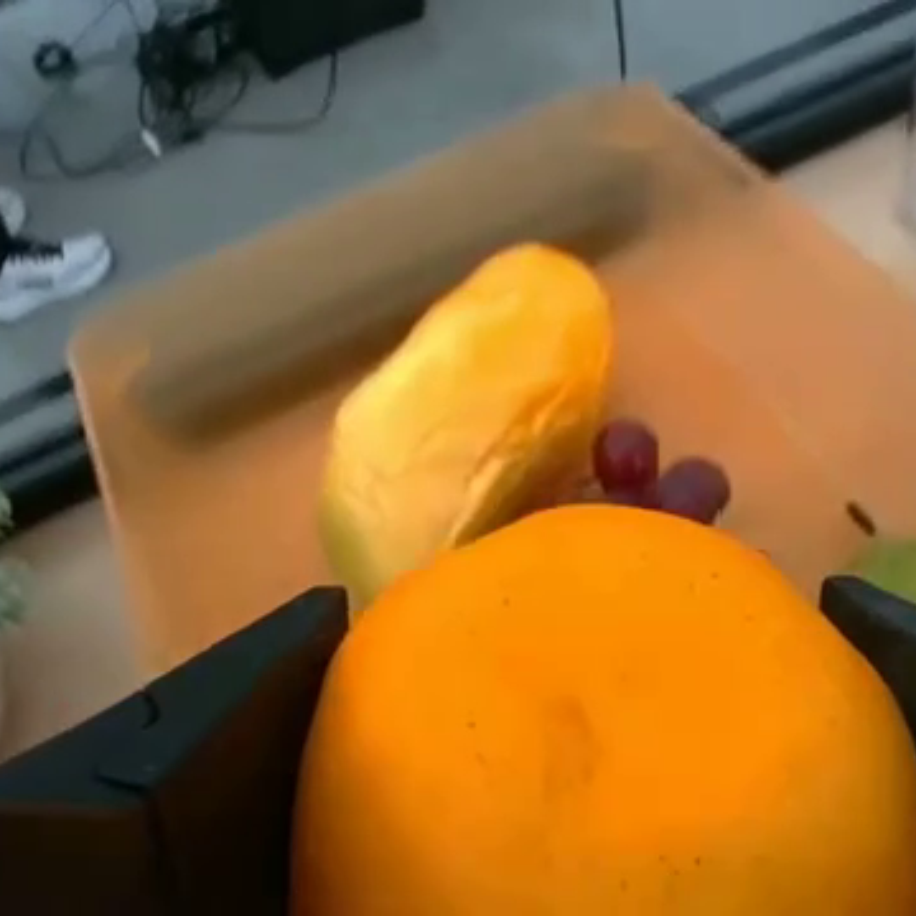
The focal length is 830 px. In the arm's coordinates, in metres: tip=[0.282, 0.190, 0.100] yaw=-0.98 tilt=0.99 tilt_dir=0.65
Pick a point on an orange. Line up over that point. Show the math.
Orange: pixel (611, 726)
Spot straight below the gripper: (579, 610)
Gap right in the image ~ 0.003 m
Gap up in the image ~ -0.025 m
Image right, in the arm's axes = (cos(yaw), sin(yaw)) = (cos(-0.98), sin(-0.98)) = (0.557, -0.830)
Image up, in the arm's axes = (-sin(yaw), cos(yaw)) = (0.830, 0.557)
Move = gap right * image right + gap up * image up = 0.003 * (0.557, -0.830) + (-0.025) * (0.830, 0.557) = (-0.019, -0.016) m
Goal = tip + move = (0.282, 0.190) + (-0.019, -0.016) = (0.263, 0.174) m
Distance to move = sqrt((-0.019)**2 + (-0.016)**2) = 0.025 m
Lined up before moving (within 0.02 m)? 0.025 >= 0.02, so no
